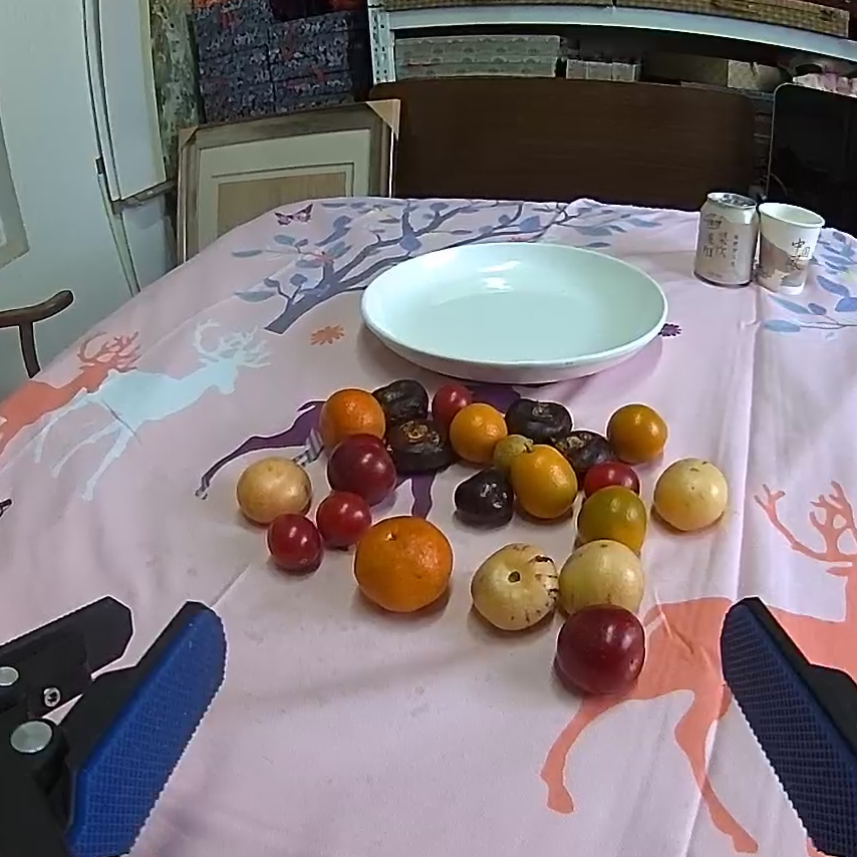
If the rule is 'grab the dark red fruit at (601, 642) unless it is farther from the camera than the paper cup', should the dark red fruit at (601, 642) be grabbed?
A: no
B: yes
B
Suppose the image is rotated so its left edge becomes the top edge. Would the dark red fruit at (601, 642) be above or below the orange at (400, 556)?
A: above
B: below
B
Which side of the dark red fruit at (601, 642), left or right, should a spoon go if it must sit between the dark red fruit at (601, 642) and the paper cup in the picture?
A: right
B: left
A
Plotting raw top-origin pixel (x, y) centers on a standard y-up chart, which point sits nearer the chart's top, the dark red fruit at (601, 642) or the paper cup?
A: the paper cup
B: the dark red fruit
B
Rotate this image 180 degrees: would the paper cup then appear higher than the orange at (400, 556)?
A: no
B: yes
A
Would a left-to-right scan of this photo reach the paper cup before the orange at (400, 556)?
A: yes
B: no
B
